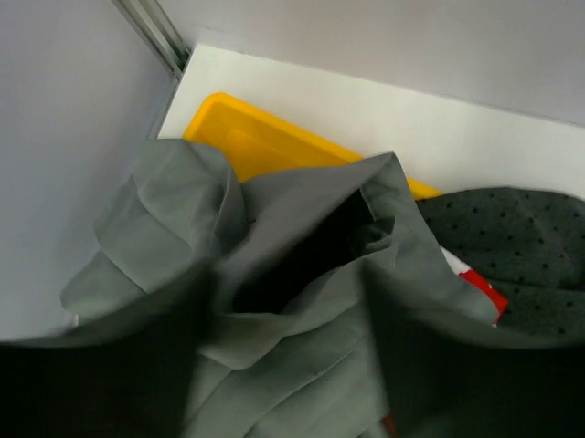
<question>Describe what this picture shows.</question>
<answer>A crumpled piece of grey fabric is in front of a brightly coloured plastic bin on a white surface, with a dark dotted cloth to the right and the dark, blurry gripper jaws at the bottom.</answer>
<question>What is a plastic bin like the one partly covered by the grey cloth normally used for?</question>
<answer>It is normally used for holding or storing things.</answer>
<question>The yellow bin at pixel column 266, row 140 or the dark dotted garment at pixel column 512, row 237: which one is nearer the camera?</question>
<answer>The dark dotted garment</answer>
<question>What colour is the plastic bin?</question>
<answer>The bin is yellow-orange.</answer>
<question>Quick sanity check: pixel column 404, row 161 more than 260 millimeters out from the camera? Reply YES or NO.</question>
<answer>YES</answer>
